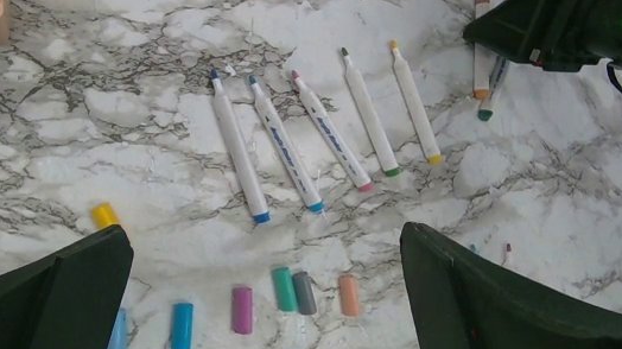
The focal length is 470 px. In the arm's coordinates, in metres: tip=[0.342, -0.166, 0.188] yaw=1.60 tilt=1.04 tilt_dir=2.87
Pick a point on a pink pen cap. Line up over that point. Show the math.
Pink pen cap: at (241, 293)
Spot straight below the gripper: (153, 227)
Gap right in the image ≈ 0.061 m
Gap up in the image ≈ -0.046 m
Image right, in the arm's axes = (cos(yaw), sin(yaw)) = (cos(1.60), sin(1.60)) = (-0.029, 1.000)
Image up, in the arm's axes = (-sin(yaw), cos(yaw)) = (-1.000, -0.029)
Move = gap right × image right + gap up × image up = 0.061 × (-0.029, 1.000) + (-0.046) × (-1.000, -0.029) = (0.044, 0.062) m
Target = tip + move = (0.342, -0.166) + (0.044, 0.062) = (0.386, -0.104) m
Distance to move = √(0.044² + 0.062²) = 0.076 m
Lined up already (within 0.02 m)? 0.076 ≥ 0.02, so no
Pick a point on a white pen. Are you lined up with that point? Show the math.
White pen: at (223, 107)
Spot straight below the gripper: (153, 227)
Gap right in the image ≈ 0.044 m
Gap up in the image ≈ 0.082 m
Image right, in the arm's axes = (cos(yaw), sin(yaw)) = (cos(1.60), sin(1.60)) = (-0.029, 1.000)
Image up, in the arm's axes = (-sin(yaw), cos(yaw)) = (-1.000, -0.029)
Move = gap right × image right + gap up × image up = 0.044 × (-0.029, 1.000) + 0.082 × (-1.000, -0.029) = (-0.083, 0.042) m
Target = tip + move = (0.342, -0.166) + (-0.083, 0.042) = (0.259, -0.124) m
Distance to move = √((-0.083)² + 0.042²) = 0.093 m
Lined up (within 0.02 m)? 0.093 ≥ 0.02, so no
